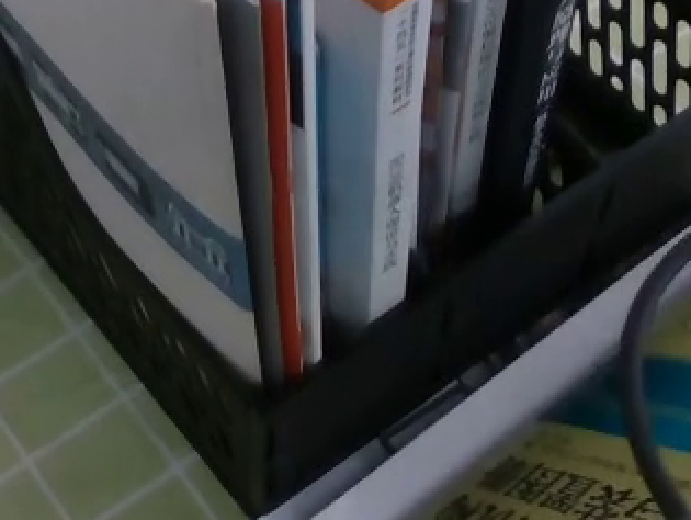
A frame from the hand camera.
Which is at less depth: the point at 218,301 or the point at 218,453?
point at 218,301

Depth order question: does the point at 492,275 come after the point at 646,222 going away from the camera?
no

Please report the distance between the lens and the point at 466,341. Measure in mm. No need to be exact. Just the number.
520

